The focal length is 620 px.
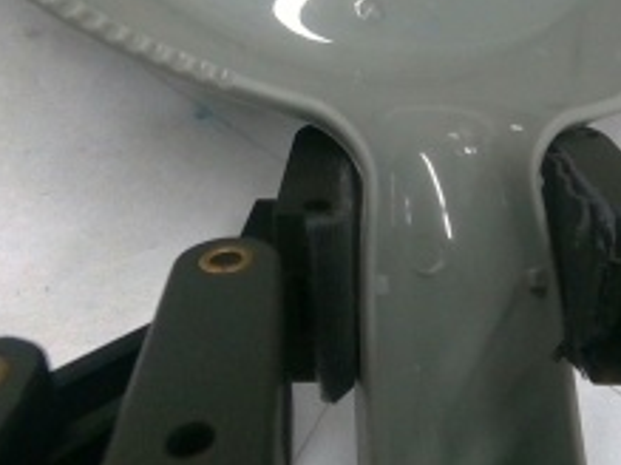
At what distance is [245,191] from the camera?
119 millimetres

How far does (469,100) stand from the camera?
10.1 cm

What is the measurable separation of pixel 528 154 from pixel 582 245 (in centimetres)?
1.9

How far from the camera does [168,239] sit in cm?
11.6

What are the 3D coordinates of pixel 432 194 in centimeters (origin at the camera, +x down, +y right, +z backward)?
(-0.6, 1.8, -9.0)

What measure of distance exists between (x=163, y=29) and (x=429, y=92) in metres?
0.04

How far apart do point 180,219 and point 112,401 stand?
0.158ft

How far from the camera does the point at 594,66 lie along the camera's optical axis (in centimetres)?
10.7

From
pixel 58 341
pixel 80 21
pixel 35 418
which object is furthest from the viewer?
pixel 58 341

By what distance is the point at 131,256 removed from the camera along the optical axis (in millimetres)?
115

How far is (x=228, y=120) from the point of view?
121 mm

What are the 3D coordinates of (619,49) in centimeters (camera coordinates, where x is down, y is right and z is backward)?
(-3.4, 5.8, -10.7)

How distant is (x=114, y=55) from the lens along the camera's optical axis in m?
0.12

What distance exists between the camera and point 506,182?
0.296ft

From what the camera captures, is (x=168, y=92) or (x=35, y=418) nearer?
(x=35, y=418)

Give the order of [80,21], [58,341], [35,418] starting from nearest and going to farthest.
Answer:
1. [35,418]
2. [80,21]
3. [58,341]

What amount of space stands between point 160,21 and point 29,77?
0.03 m

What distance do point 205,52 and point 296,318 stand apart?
1.58 inches

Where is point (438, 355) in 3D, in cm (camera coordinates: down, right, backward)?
(1.7, 1.8, -8.3)

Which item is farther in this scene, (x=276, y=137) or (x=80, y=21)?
(x=276, y=137)

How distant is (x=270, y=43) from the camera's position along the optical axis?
0.369 ft

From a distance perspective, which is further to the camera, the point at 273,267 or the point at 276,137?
the point at 276,137
